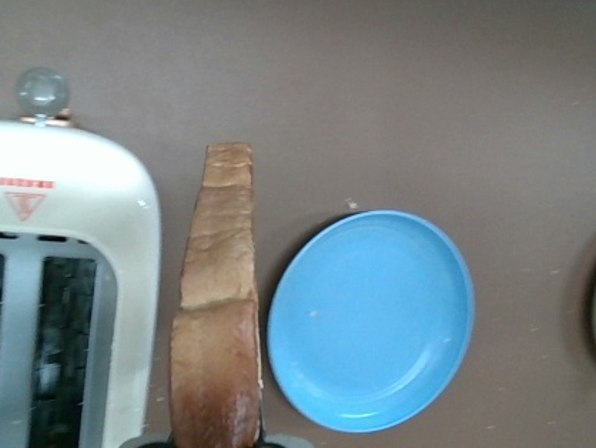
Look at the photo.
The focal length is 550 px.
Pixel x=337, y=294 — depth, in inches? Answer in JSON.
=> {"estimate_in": 19.4}
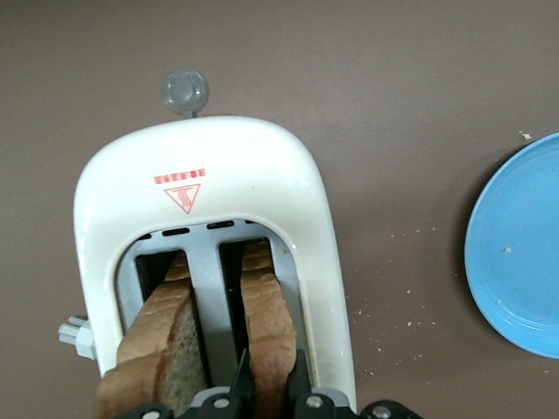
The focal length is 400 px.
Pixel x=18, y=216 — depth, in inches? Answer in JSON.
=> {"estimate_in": 14.1}
